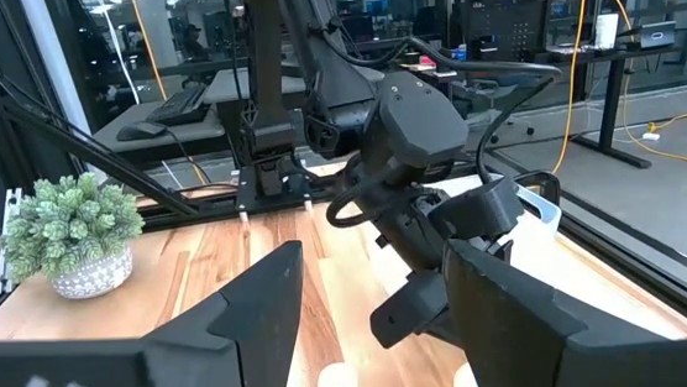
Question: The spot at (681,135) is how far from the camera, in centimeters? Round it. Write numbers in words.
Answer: three hundred nine centimetres

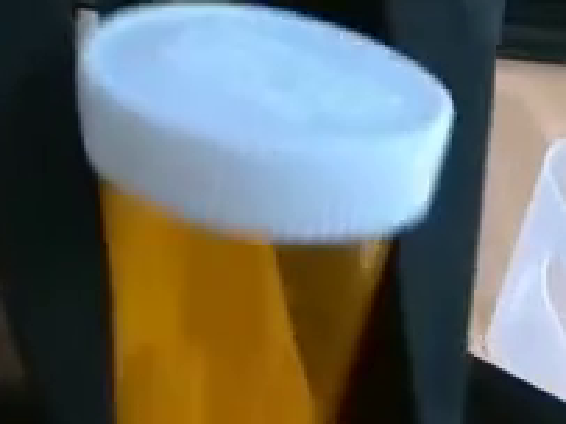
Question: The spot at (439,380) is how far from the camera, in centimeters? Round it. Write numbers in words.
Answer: eight centimetres

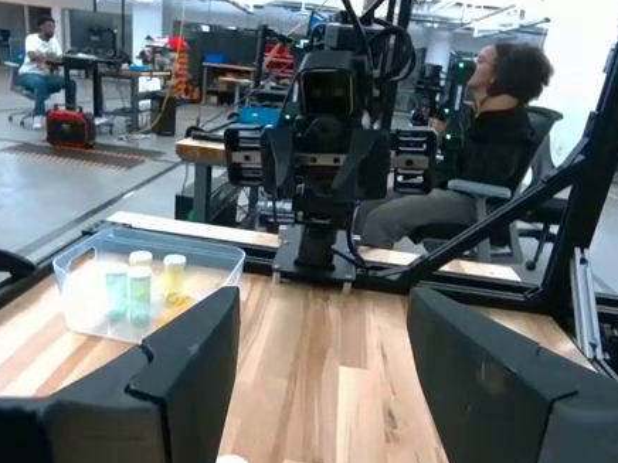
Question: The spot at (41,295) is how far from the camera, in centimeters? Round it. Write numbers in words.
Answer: fifty-nine centimetres

